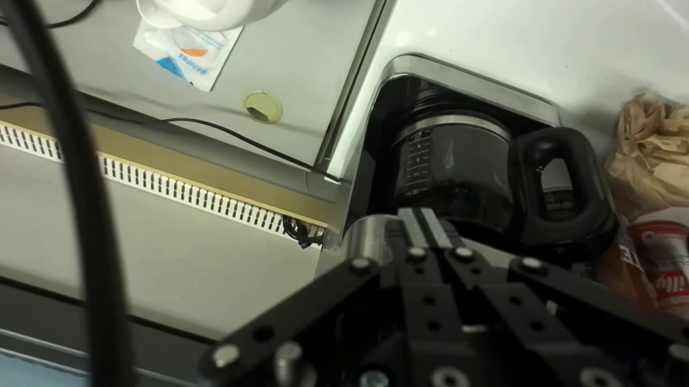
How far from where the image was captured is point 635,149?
1.294ft

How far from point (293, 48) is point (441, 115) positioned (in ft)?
1.016

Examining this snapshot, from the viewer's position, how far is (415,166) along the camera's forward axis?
0.353 metres

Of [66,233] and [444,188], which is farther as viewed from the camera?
[66,233]

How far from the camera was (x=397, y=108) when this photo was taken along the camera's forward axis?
411mm

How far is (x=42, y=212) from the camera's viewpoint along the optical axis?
1.932 feet

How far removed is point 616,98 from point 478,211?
23.0cm

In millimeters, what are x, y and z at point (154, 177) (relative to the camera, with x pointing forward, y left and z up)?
(604, 289, 26)

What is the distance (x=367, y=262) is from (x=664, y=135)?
15.65 inches

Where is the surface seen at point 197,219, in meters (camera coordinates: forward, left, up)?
(0.660, 0.244, -0.042)

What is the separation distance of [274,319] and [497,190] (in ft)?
0.875

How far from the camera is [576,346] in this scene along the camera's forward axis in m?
0.079

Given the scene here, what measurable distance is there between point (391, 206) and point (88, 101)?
611 millimetres

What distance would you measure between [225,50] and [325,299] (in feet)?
1.923

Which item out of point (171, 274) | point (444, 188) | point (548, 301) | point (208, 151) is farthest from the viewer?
point (208, 151)

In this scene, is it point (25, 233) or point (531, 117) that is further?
point (25, 233)

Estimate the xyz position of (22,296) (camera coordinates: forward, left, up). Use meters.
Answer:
(0.535, 0.435, -0.139)

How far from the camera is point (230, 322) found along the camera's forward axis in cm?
58.3

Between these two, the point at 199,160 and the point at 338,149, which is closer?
the point at 338,149

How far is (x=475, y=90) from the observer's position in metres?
0.389

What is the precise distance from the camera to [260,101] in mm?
652

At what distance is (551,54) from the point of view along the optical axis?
0.390m

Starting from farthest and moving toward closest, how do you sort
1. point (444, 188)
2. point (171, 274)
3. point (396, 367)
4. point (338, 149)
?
1. point (171, 274)
2. point (338, 149)
3. point (444, 188)
4. point (396, 367)
